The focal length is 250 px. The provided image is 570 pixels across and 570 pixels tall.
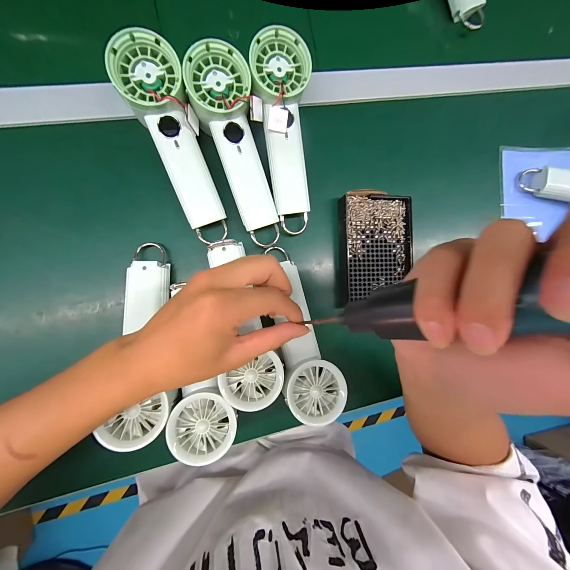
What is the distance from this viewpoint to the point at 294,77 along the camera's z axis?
0.859 feet

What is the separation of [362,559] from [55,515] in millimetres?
1287

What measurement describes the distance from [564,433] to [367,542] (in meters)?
1.485

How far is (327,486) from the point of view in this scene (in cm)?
27.5

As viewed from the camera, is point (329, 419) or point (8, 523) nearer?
point (329, 419)

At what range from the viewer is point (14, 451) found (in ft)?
0.501

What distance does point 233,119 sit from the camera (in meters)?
0.259

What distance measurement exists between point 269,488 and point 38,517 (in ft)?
4.003

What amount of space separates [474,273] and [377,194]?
0.236 m

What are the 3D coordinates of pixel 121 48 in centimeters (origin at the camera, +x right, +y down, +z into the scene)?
(-15.0, -21.7, 22.5)

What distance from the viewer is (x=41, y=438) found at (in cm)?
15.9

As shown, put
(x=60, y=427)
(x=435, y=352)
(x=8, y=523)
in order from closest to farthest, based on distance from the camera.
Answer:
1. (x=435, y=352)
2. (x=60, y=427)
3. (x=8, y=523)

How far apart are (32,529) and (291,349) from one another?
1359mm

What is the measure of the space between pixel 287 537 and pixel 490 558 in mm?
158

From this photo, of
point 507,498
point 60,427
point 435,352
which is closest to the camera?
point 435,352

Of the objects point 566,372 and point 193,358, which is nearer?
point 566,372

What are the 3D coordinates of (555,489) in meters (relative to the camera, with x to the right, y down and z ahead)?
(0.971, 0.732, 0.880)

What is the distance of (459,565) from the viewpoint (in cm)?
17.9

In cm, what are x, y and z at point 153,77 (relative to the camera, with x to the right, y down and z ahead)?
(-12.7, -20.1, 23.8)

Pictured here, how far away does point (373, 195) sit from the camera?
0.306m

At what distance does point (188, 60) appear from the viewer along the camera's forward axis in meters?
0.232

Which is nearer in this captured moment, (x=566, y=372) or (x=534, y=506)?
(x=566, y=372)

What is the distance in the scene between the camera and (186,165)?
10.05 inches
